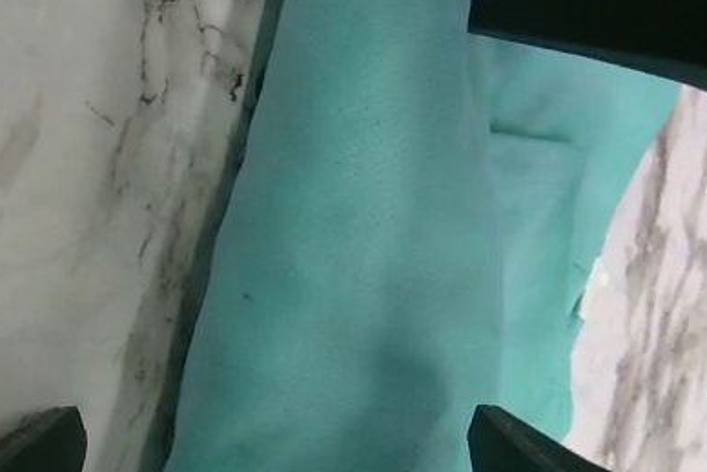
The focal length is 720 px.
1. How far forward of the tool tip is the fabric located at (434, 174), along the tool axis? Round it.
approx. 6 cm
2. Should the end effector go left or right so it's aligned with the fabric?
right
